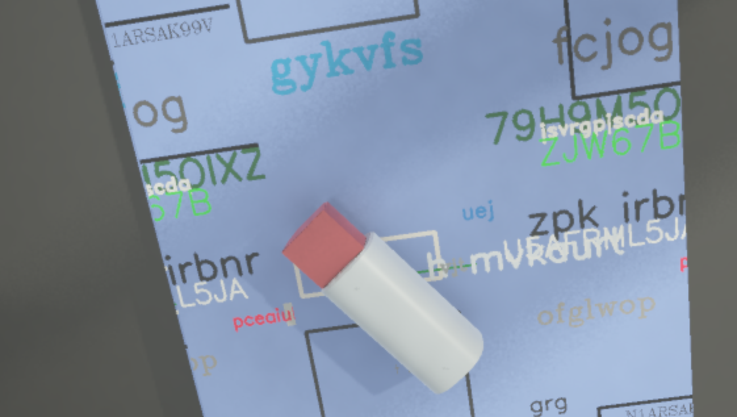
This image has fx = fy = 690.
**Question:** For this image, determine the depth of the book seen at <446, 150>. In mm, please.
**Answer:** It's about 176 mm away.

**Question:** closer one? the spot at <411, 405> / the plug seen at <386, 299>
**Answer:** I'd say the plug seen at <386, 299>.

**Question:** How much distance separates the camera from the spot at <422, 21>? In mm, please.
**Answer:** Depth: 168 mm.

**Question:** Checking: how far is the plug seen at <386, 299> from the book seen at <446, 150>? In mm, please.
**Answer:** 41 mm

